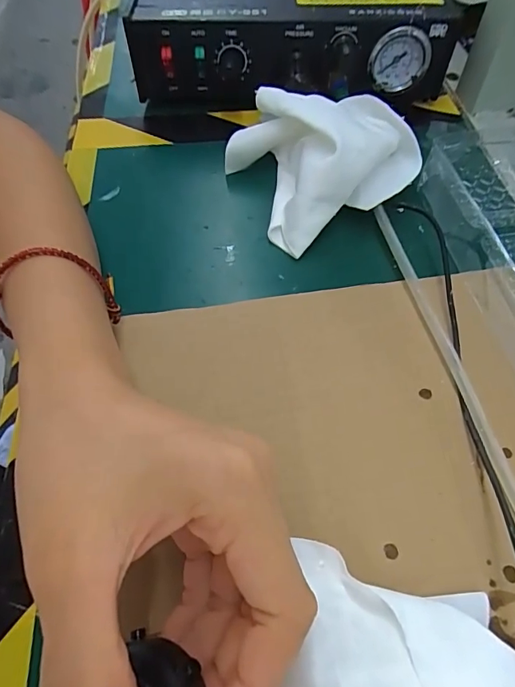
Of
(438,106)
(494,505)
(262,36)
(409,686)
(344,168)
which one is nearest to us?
(409,686)

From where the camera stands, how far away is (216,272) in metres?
0.260

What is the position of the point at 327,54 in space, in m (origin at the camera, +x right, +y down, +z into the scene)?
(0.051, -0.210, 0.318)

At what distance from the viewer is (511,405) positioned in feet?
0.679

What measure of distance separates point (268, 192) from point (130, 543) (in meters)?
0.240

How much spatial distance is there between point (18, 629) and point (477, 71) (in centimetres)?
43.7

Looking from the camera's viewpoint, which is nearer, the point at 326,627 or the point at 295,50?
the point at 326,627

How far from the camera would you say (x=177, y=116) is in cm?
34.9

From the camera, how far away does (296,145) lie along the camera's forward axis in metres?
0.290

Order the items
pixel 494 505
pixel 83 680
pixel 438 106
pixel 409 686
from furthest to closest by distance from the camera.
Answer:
pixel 438 106 > pixel 494 505 > pixel 409 686 > pixel 83 680

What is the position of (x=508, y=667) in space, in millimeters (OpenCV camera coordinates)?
(81, 105, 142)

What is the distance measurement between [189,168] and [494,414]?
25.8cm

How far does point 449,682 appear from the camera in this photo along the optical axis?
0.445 ft

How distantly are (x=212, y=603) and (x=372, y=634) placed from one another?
0.054 metres

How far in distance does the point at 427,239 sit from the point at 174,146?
19.7 cm

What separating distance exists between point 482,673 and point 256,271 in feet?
0.670

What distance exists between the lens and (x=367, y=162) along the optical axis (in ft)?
0.845

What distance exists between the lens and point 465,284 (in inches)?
9.86

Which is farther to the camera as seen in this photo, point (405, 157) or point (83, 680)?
point (405, 157)

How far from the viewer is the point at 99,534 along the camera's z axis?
0.121 meters

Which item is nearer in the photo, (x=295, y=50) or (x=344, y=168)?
(x=344, y=168)

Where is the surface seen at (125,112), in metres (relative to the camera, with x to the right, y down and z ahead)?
(-0.106, -0.184, 0.349)

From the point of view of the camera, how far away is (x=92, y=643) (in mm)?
111
